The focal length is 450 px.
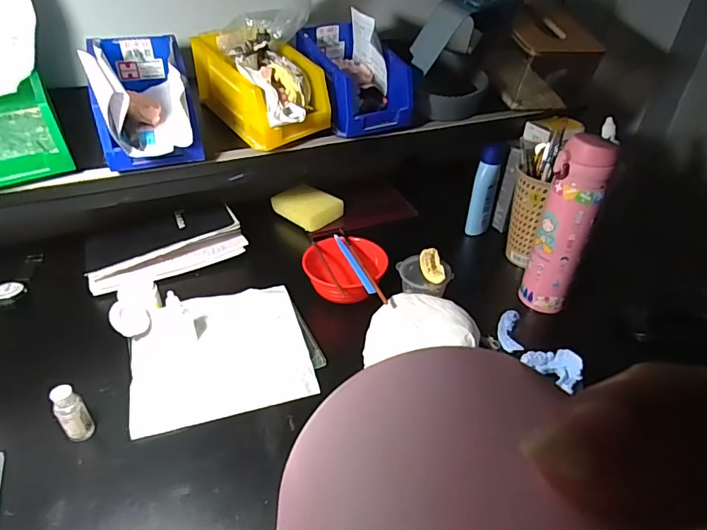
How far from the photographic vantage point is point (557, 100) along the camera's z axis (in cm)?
71.9

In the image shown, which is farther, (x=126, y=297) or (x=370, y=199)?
(x=370, y=199)

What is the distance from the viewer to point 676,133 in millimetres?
971

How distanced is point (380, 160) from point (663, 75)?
0.601 meters

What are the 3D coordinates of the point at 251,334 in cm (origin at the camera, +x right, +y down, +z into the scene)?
(-12.3, 8.4, 54.6)

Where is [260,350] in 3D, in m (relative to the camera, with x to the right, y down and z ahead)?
(-0.109, 0.099, 0.529)

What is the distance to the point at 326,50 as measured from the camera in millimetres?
646

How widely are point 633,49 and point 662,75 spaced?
7.8cm

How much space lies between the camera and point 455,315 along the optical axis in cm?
52.6

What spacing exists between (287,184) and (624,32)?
30.02 inches

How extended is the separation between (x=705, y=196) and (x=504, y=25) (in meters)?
0.628

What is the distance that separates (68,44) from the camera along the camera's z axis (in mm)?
578

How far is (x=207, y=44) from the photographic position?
561 mm

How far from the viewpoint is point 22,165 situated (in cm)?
45.6

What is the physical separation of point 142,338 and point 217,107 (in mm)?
309

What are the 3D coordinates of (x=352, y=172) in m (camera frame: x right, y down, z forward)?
(-0.003, -0.171, 0.836)

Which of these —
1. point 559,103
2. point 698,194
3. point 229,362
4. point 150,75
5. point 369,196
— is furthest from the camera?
point 698,194

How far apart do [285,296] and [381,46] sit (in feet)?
1.167

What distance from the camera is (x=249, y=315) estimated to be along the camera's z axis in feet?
1.864

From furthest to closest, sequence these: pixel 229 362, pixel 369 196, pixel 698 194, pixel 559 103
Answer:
1. pixel 698 194
2. pixel 369 196
3. pixel 559 103
4. pixel 229 362

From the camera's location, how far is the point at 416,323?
1.702 ft

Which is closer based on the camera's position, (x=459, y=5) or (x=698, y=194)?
(x=459, y=5)

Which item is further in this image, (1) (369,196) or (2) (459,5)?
(1) (369,196)
